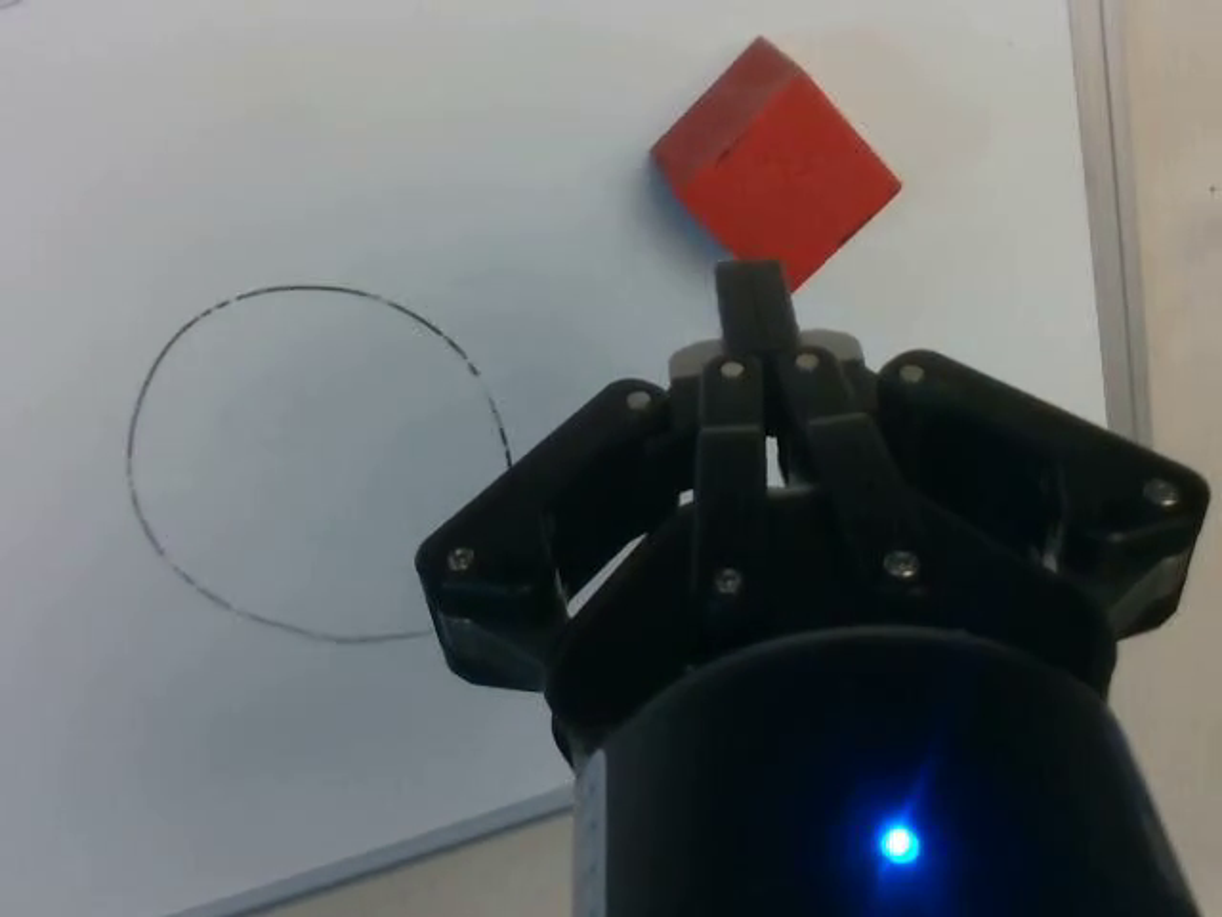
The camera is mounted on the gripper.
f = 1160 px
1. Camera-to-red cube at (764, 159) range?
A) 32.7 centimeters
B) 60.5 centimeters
A
